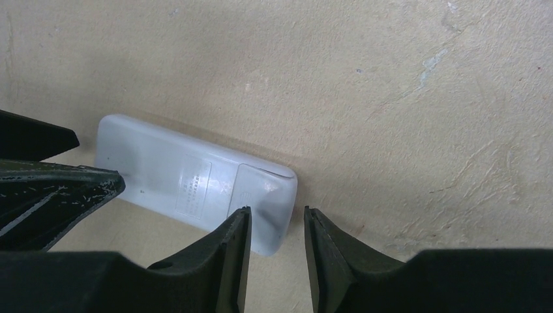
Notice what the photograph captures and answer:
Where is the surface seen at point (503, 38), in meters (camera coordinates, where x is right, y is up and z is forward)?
(0.109, 0.060, 0.138)

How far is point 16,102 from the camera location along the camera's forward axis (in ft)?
0.697

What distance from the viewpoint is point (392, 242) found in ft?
0.554

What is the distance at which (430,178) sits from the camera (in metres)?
0.157

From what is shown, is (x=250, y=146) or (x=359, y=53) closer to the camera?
(x=359, y=53)

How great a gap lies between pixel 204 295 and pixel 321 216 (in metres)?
0.071

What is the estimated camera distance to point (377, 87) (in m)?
0.155

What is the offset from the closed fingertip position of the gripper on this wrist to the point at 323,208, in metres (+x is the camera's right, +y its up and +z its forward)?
(0.028, -0.004, 0.026)

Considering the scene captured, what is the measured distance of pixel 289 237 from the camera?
0.183m

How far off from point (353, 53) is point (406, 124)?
4.9cm

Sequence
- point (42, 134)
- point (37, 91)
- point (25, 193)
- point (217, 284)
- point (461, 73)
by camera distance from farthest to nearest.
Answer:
point (37, 91) → point (42, 134) → point (461, 73) → point (25, 193) → point (217, 284)

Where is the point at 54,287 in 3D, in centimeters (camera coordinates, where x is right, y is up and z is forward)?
(-2.5, -1.4, 3.1)

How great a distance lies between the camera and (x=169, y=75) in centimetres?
18.0

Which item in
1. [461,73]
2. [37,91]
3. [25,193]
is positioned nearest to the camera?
[25,193]

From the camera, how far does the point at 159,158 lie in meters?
0.173

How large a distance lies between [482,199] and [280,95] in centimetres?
12.7

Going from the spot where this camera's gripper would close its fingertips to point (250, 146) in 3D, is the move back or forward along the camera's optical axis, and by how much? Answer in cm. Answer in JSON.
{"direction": "forward", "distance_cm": 2.9}

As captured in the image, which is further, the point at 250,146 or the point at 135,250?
the point at 135,250

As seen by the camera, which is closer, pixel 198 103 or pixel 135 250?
pixel 198 103

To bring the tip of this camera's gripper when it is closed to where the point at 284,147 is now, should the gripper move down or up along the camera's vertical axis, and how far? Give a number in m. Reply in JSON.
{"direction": "up", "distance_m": 0.034}

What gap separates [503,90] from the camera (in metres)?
0.142

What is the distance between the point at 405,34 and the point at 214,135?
0.124 meters

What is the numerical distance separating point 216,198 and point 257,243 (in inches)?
1.42

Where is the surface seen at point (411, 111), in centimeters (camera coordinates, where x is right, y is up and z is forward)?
(7.0, 2.6, 15.3)

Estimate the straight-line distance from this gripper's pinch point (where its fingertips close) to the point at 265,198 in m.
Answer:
0.015

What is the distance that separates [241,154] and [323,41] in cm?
7.9

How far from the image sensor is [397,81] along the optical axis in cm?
15.2
